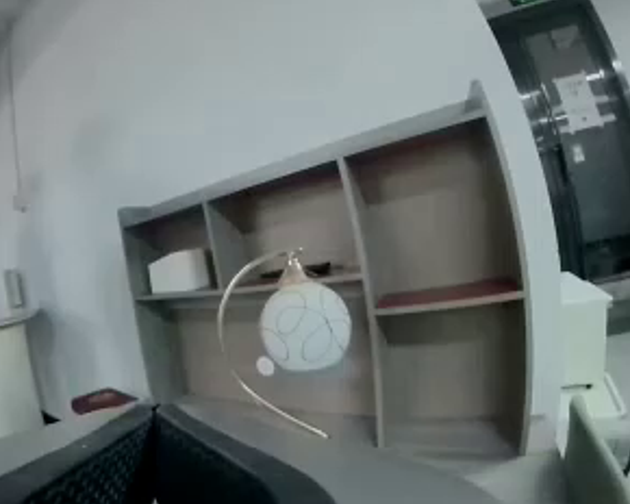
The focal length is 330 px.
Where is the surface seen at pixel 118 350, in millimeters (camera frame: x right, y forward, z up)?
(-709, 1062, -396)

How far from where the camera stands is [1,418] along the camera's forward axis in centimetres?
79.1

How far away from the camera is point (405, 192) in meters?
0.718

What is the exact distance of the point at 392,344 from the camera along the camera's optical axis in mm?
751

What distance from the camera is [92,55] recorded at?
3.231ft

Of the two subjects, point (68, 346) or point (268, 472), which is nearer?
point (268, 472)

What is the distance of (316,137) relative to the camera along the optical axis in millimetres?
767

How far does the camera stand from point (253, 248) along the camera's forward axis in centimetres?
84.0

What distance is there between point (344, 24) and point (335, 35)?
0.033 meters

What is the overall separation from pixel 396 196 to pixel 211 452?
69.3 cm

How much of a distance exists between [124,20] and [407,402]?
58.42 inches

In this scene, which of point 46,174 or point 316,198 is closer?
point 316,198

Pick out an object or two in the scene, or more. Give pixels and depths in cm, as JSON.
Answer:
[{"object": "lamp", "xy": [305, 324], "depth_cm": 46.4}]

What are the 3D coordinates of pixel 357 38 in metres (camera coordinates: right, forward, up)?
(0.128, 0.710, 0.474)

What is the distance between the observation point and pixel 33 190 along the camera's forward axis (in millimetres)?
1204

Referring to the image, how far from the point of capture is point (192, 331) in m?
0.922

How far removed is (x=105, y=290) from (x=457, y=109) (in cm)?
121.7
